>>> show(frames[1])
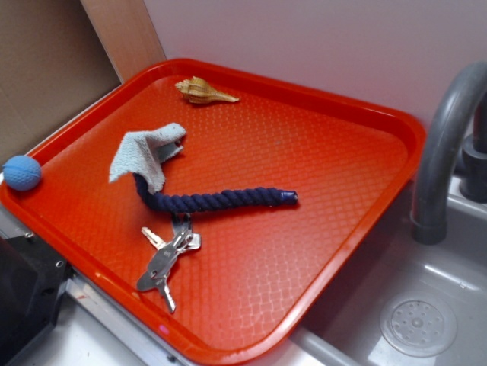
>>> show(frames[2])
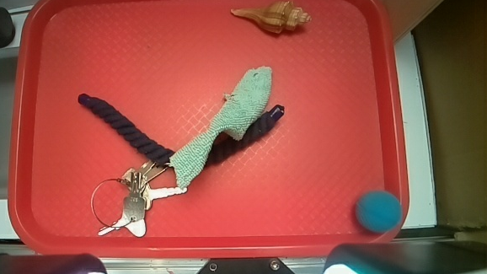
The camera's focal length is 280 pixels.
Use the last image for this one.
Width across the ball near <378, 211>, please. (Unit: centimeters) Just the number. 4.2
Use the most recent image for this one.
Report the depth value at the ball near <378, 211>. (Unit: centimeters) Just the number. 25.9
